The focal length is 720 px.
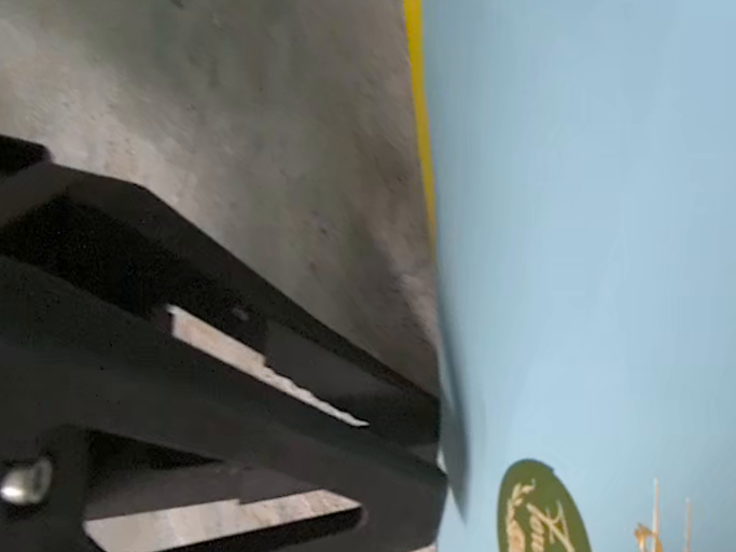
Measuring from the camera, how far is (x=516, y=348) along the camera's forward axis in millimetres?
132

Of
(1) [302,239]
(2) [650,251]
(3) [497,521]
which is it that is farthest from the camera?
(1) [302,239]

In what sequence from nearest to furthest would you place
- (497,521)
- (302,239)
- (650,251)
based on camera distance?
1. (650,251)
2. (497,521)
3. (302,239)

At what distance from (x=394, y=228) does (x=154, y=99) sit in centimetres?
9.1

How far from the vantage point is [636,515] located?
101 millimetres

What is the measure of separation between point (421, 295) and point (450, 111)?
39 millimetres

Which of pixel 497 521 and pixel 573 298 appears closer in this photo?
pixel 573 298

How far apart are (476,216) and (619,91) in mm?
46

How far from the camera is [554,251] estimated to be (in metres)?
0.119

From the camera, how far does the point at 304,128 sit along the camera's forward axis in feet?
0.621

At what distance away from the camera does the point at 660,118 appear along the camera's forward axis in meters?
0.094

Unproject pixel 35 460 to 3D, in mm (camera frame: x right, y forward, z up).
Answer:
(-45, 128, -26)

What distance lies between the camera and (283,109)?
0.635ft

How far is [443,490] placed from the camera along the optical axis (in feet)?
0.487

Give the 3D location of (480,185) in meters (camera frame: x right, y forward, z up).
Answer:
(0.021, 0.141, 0.016)

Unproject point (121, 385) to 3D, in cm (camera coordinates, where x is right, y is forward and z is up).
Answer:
(-3.4, 12.9, -1.6)

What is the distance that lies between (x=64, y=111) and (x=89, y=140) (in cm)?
1.4

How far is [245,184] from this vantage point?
0.210 metres

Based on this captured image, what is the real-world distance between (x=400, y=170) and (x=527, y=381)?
5.7cm

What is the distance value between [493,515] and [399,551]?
20 millimetres

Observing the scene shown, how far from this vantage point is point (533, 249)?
12.5cm

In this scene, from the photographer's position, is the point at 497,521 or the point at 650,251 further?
the point at 497,521
